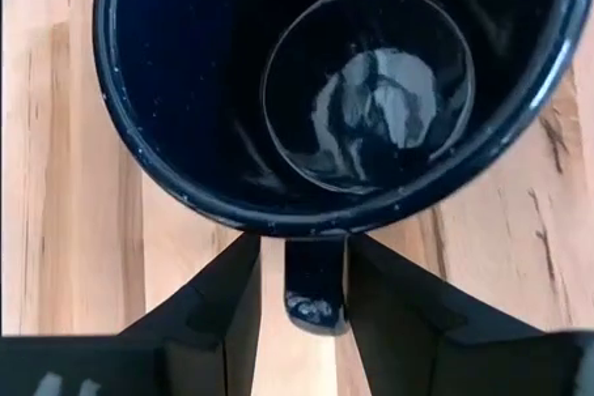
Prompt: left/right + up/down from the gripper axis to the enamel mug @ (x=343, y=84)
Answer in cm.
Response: Right 1.7 centimeters and up 3.3 centimeters

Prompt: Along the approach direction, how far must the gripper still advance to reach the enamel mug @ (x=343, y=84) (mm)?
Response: 57 millimeters

